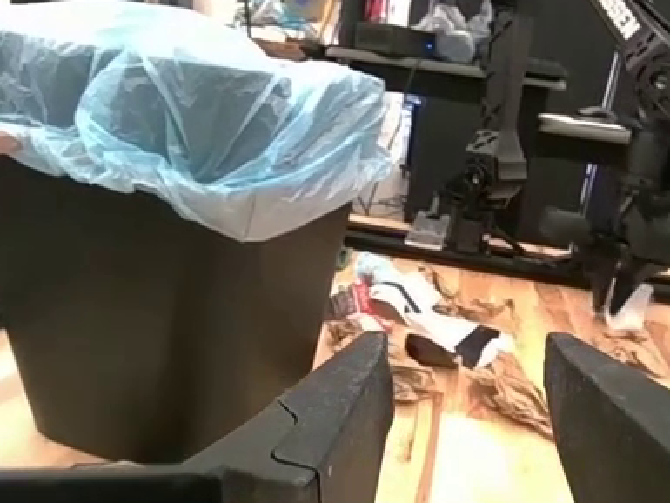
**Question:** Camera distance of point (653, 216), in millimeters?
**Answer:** ~521 mm

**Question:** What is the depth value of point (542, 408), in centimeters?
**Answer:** ~42.1 cm

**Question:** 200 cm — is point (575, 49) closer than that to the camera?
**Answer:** yes

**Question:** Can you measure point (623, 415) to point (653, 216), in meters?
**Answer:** ~0.534 m

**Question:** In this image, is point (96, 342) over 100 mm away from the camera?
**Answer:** yes

